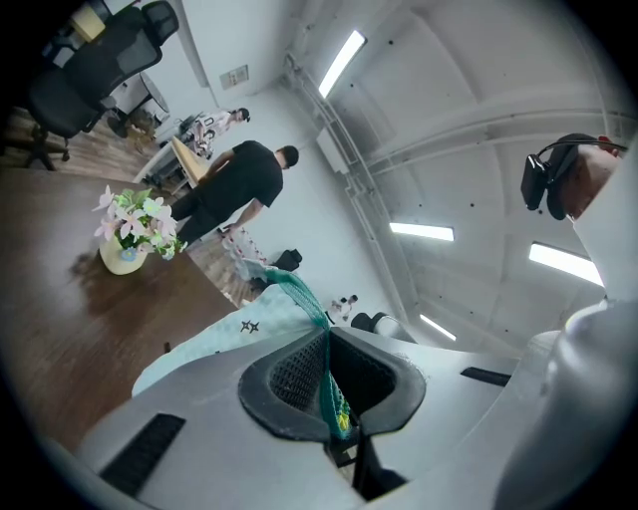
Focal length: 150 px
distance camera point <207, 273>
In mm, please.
Around 1683mm
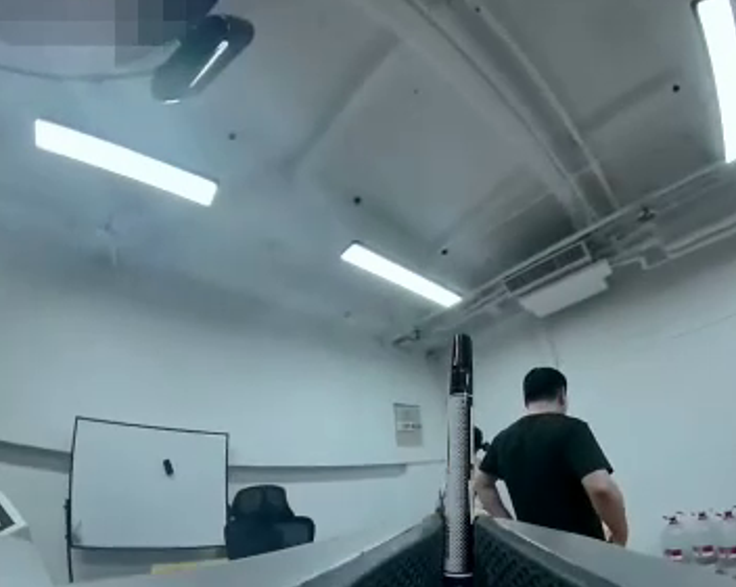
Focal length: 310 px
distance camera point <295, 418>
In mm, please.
Around 3120mm
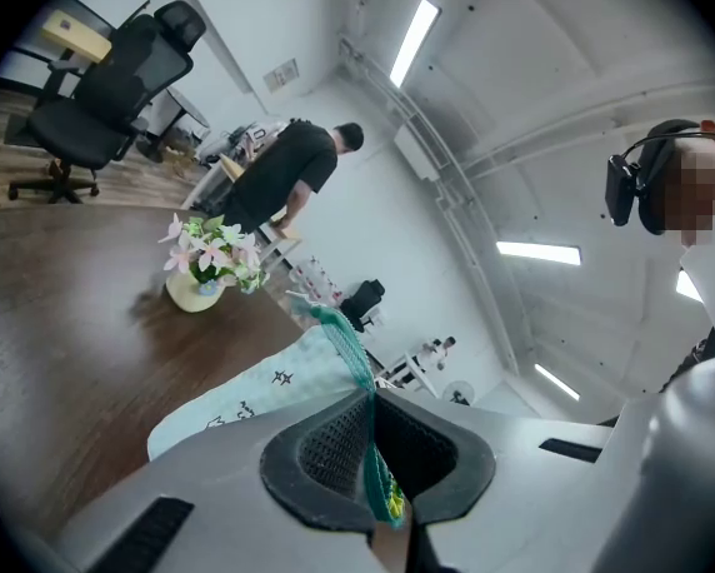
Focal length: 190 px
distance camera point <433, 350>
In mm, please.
Around 3376mm
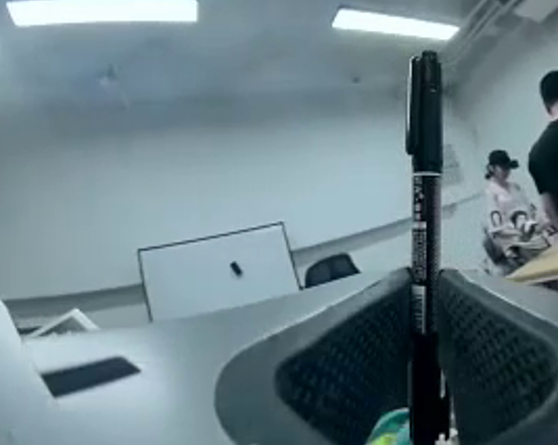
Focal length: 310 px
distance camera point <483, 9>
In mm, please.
Around 2325mm
